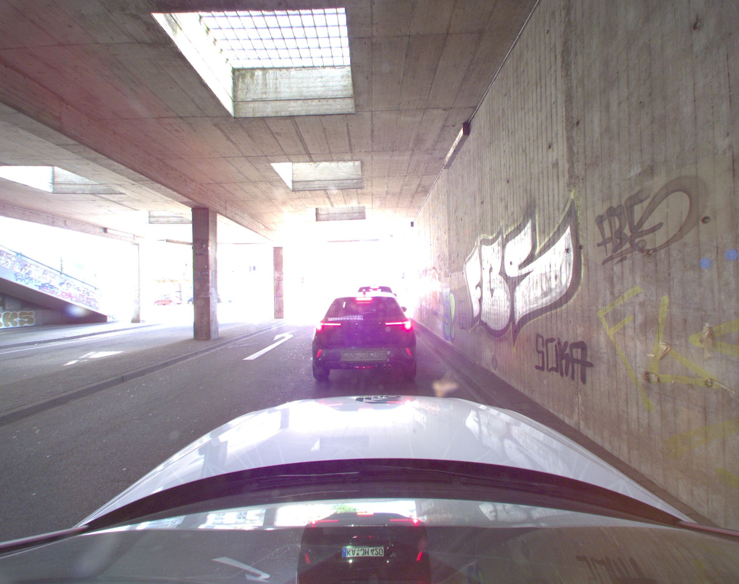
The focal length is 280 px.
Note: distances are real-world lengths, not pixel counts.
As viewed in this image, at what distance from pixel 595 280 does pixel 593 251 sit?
26 centimetres

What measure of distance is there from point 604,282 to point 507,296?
5.86 feet

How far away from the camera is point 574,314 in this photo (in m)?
2.82

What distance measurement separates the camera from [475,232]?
543 cm

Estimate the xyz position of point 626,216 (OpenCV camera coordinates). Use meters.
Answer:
(2.01, -0.58, 2.21)

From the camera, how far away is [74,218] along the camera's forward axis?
11775 millimetres

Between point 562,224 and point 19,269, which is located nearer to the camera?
point 562,224

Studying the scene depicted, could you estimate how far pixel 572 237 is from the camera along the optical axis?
2800mm

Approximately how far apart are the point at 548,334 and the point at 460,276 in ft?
11.0

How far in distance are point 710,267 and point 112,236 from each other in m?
19.9

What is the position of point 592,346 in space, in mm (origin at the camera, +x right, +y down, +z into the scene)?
(2060, 526, 2614)

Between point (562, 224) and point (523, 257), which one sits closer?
point (562, 224)

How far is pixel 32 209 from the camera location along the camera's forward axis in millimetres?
10603

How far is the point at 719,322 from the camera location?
165 centimetres

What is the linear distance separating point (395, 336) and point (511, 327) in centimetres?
174

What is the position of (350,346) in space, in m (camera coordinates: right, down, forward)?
(-0.39, 0.89, 4.41)

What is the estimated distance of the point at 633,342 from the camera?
2182 millimetres

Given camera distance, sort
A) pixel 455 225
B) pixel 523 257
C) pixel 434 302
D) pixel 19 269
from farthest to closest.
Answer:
pixel 19 269 → pixel 434 302 → pixel 455 225 → pixel 523 257

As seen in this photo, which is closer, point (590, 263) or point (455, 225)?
point (590, 263)

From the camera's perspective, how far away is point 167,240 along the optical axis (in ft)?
54.4

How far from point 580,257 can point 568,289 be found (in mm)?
368

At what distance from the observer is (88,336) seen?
1180 cm

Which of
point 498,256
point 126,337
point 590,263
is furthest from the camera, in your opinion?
point 126,337
